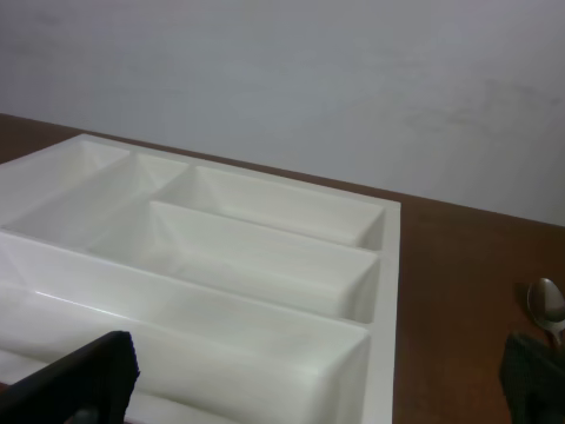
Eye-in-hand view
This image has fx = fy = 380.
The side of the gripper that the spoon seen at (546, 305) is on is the right.
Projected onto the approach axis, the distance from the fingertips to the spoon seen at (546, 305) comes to 24.2 centimeters.
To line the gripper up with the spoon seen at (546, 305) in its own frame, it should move 23.5 centimeters to the right and 17.7 centimeters down.
